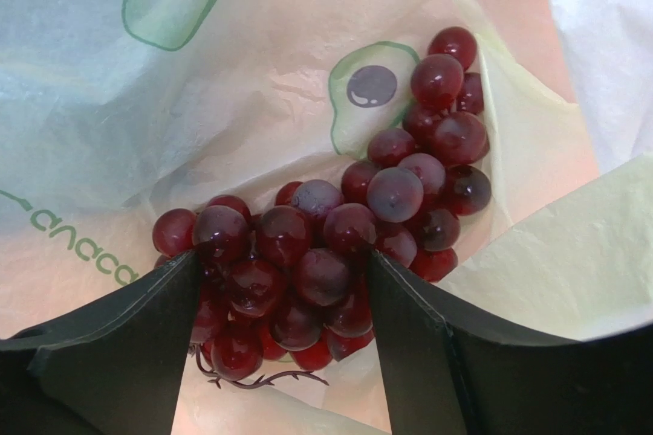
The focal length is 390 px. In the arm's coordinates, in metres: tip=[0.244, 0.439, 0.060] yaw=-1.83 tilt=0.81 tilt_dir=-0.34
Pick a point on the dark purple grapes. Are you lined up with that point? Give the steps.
Dark purple grapes: pixel (327, 245)
Going straight down, the gripper lands at: (280, 261)
Error right in the image ≈ 0.018 m
Error up in the image ≈ 0.005 m
Image right, in the arm's axes = (cos(yaw), sin(yaw)) = (cos(-1.83), sin(-1.83)) = (-0.256, -0.967)
Image up, in the arm's axes = (-sin(yaw), cos(yaw)) = (0.967, -0.256)
Move = error right × image right + error up × image up = 0.018 × (-0.256, -0.967) + 0.005 × (0.967, -0.256) = (0.000, -0.019) m
Target = tip + move = (0.244, 0.439) + (0.000, -0.019) = (0.244, 0.420) m
Distance to move = √(0.000² + (-0.019)²) = 0.019 m
Lined up (within 0.02 m)? 0.019 < 0.02, so yes
